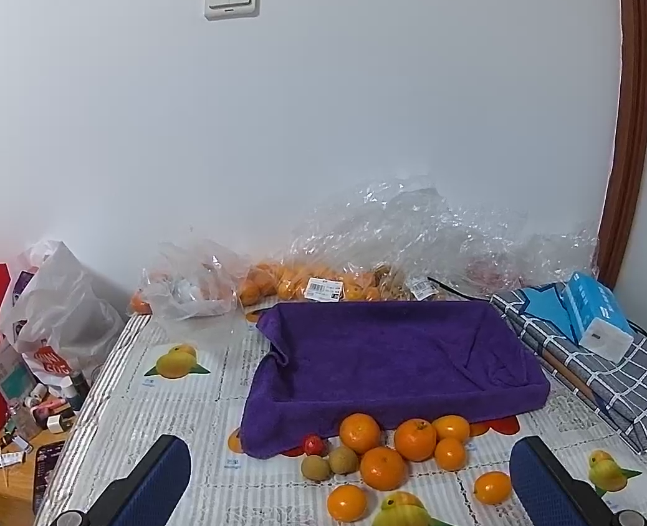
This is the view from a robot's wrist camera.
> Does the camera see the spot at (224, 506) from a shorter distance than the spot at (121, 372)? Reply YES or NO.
YES
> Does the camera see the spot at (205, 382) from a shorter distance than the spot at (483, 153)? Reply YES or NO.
YES
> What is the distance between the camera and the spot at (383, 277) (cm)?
64.3 cm
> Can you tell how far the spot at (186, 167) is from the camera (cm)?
63.1 cm
